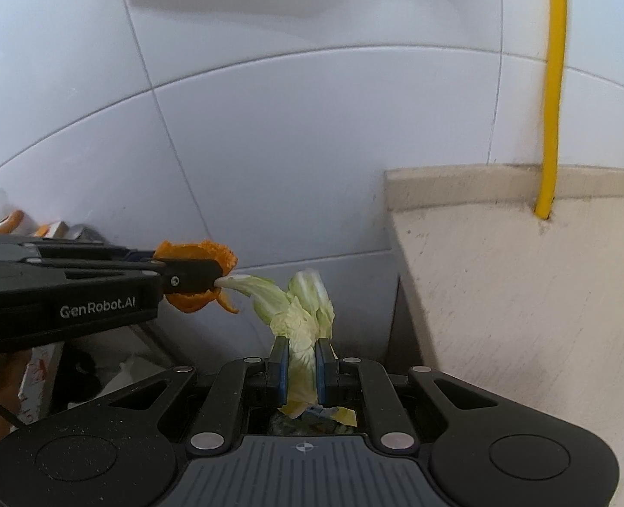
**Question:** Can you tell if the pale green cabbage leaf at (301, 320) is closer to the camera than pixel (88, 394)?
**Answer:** Yes

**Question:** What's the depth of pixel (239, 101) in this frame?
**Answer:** 10.1 inches

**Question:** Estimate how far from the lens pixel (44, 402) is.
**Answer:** 7.4 inches

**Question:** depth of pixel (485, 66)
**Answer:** 9.1 inches

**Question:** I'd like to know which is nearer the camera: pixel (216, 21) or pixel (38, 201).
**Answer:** Pixel (216, 21)

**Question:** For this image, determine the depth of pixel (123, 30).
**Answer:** 7.5 inches

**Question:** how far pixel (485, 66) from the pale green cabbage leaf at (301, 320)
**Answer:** 11.0 inches

